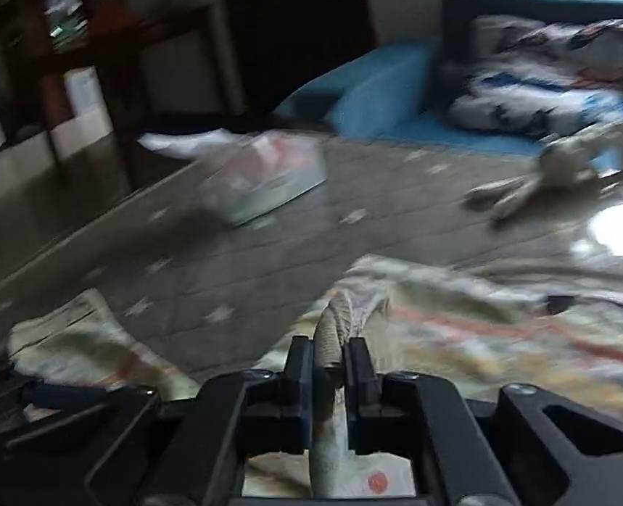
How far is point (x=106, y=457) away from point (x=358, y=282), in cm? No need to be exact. Around 38 cm.
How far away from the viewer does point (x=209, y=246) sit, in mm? Around 555 mm.
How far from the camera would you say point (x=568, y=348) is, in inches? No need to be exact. Around 13 in.
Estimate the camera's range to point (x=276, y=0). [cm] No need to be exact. Around 251 cm.
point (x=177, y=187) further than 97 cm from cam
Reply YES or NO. NO.
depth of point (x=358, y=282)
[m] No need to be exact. Around 0.44 m.
